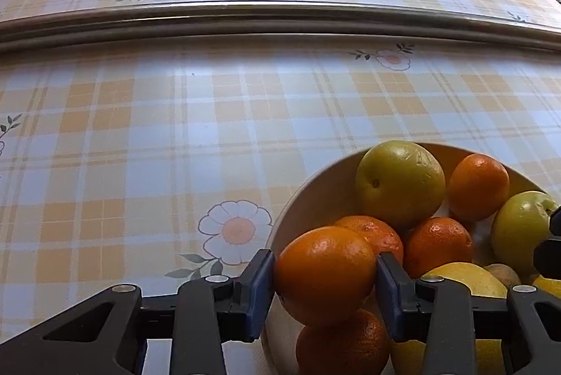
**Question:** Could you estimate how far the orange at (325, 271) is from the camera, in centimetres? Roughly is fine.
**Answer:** 13 centimetres.

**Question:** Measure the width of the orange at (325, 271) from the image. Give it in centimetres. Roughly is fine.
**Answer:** 3 centimetres.

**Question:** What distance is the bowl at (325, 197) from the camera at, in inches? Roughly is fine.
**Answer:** 8 inches.

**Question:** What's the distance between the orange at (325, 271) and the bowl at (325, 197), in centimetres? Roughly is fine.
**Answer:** 8 centimetres.

